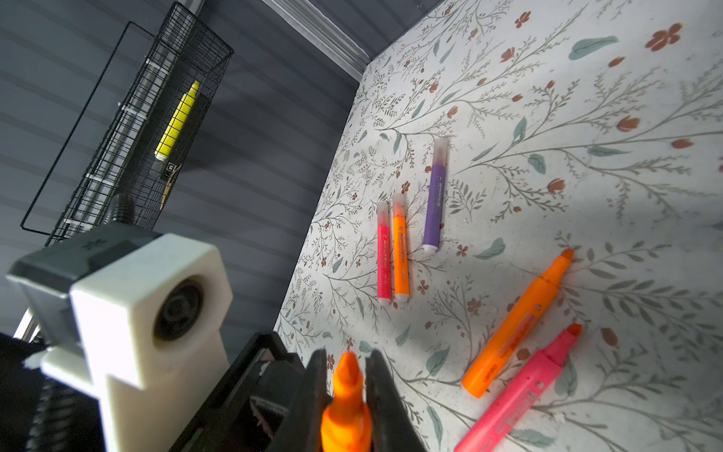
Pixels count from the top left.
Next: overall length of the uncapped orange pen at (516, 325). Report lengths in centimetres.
11.8 centimetres
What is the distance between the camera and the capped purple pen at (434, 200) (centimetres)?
27.9 centimetres
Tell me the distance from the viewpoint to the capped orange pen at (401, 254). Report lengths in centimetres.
29.4 centimetres
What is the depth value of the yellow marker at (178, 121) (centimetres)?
37.1 centimetres
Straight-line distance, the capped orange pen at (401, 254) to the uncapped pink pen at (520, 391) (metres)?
0.156 metres
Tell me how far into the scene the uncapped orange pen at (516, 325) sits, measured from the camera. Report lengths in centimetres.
17.6 centimetres
